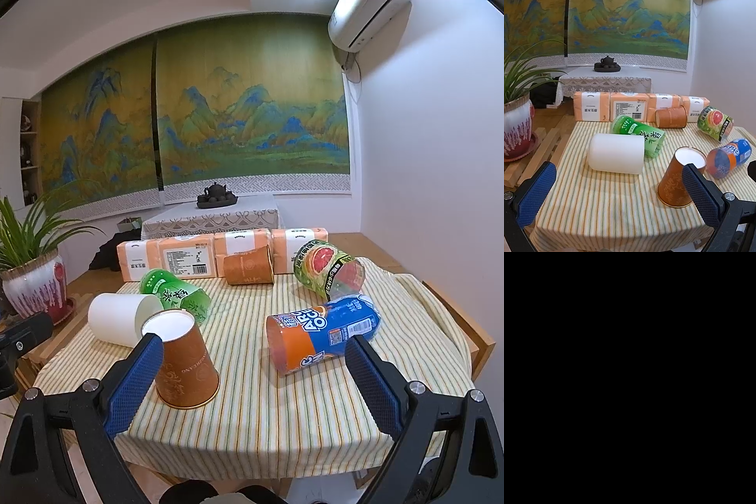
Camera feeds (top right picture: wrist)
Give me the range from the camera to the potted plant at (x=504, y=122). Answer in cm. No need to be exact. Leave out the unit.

25

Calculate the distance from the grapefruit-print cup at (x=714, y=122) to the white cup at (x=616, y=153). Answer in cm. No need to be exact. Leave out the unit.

30

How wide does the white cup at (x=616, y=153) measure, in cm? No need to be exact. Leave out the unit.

9

